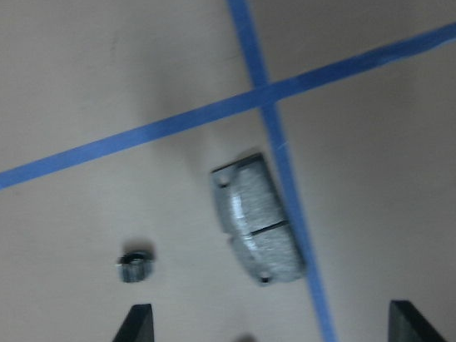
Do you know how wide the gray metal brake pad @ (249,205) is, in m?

0.038 metres

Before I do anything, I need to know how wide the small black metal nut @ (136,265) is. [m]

0.022 metres

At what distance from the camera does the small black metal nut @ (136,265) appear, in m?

0.244 metres

